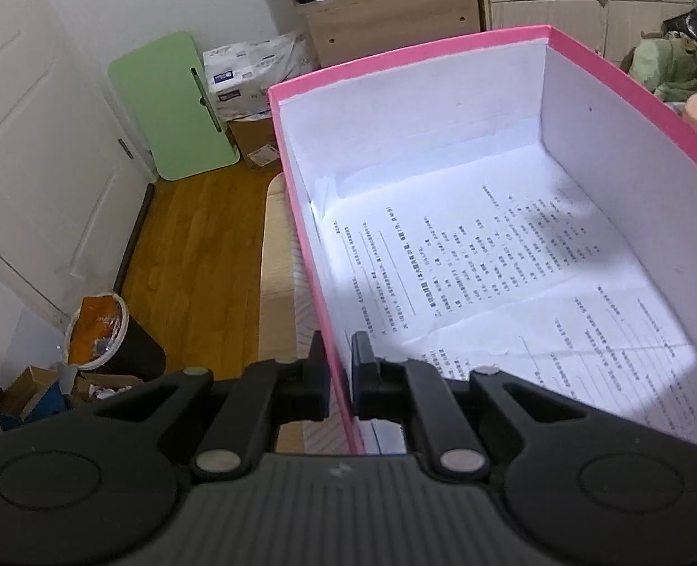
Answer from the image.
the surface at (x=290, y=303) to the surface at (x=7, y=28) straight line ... 133 cm
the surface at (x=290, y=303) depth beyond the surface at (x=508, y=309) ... 5 cm
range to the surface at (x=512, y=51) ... 23 cm
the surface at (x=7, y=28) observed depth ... 76 cm
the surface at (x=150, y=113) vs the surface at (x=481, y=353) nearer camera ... the surface at (x=481, y=353)
